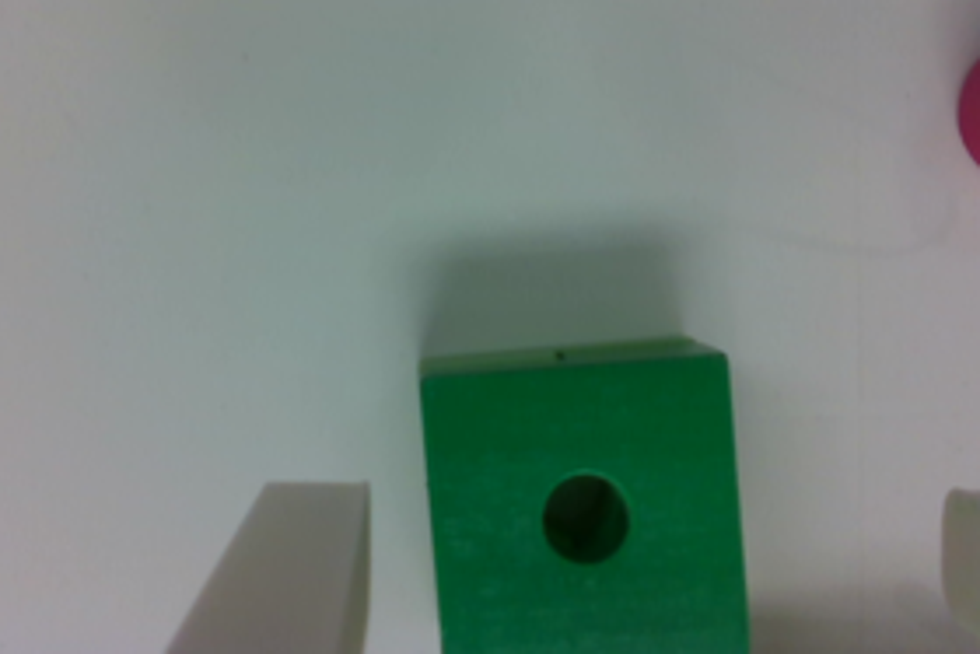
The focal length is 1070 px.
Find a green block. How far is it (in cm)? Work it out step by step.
Pixel: (586, 487)
Endpoints: (431, 518), (735, 493)
Size in pixels = sqrt((735 - 431)^2 + (518 - 493)^2) = 305 px
Real size ≈ 5.9 cm
Depth = focal length * real size / size in pixels = 1070 * 5.9 / 305 = 20.7 cm
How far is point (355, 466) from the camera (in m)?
0.235
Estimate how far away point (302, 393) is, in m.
0.235
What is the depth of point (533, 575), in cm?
20.8
